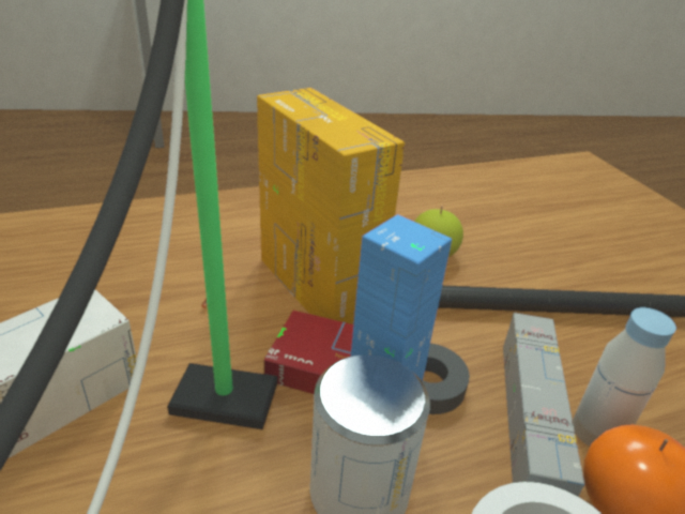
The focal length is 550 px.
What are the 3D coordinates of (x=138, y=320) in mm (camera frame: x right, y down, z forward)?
(-204, 64, 555)

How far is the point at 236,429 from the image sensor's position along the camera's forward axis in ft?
1.49

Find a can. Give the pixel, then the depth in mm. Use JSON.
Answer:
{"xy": [366, 436], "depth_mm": 326}

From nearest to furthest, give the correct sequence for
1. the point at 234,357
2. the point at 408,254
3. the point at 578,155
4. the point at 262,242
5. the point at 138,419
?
the point at 408,254, the point at 138,419, the point at 234,357, the point at 262,242, the point at 578,155

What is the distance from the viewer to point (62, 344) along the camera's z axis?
0.21 m

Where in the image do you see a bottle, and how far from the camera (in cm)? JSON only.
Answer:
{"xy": [625, 376], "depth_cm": 41.5}

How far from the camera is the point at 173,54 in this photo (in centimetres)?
27.3

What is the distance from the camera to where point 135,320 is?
555 millimetres

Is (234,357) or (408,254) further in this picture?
(234,357)

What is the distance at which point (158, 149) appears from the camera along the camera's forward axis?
2565 millimetres

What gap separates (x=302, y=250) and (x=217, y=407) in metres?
0.17

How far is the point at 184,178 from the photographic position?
2.35 metres

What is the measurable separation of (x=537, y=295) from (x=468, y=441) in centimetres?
20.2

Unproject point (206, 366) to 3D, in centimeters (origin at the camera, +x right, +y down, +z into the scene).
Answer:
(-12.1, 9.7, 49.0)

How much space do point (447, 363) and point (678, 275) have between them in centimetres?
36.9

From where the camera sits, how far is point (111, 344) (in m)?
0.45

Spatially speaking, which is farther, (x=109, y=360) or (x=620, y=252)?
(x=620, y=252)

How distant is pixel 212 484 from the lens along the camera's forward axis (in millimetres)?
413

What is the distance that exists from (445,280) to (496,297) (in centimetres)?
7.3

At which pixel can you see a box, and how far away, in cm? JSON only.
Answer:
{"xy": [307, 350], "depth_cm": 49.6}
